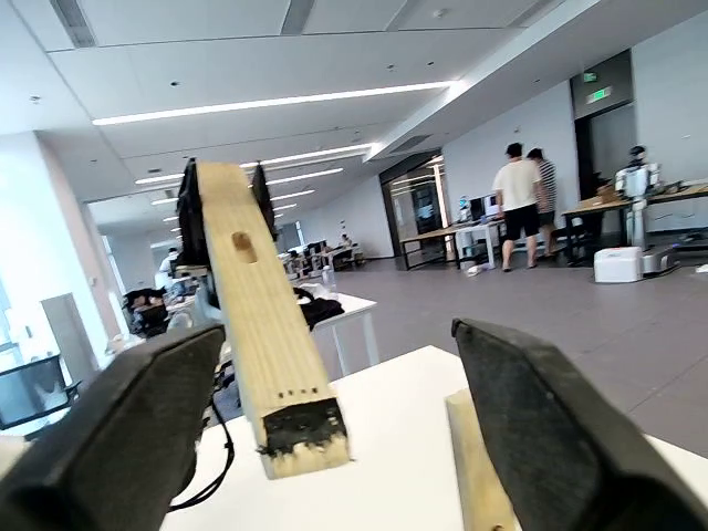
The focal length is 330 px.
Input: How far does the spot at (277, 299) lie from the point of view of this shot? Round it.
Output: 7 inches
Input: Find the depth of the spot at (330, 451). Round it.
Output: 5 inches
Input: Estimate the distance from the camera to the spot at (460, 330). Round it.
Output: 4 inches
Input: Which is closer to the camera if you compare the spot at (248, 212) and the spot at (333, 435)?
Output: the spot at (333, 435)
